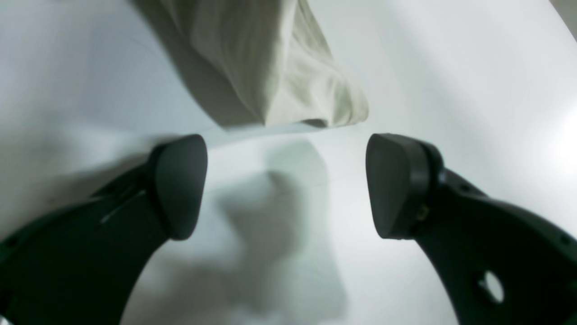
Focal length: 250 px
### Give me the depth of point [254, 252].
12.3 centimeters

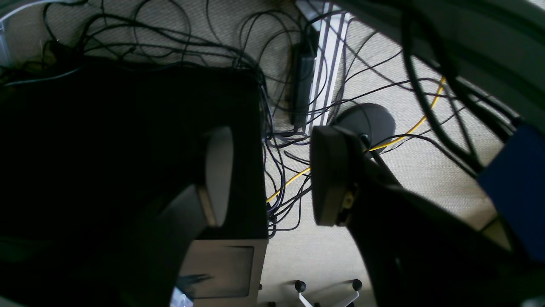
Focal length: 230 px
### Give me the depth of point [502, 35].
14.1 centimeters

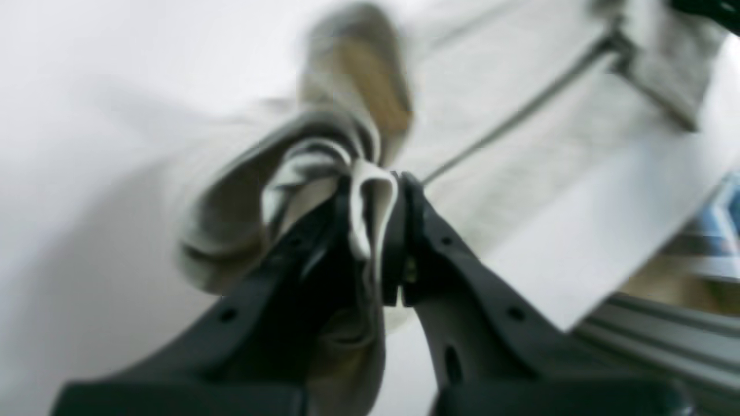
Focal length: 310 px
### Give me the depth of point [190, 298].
19.1 centimeters

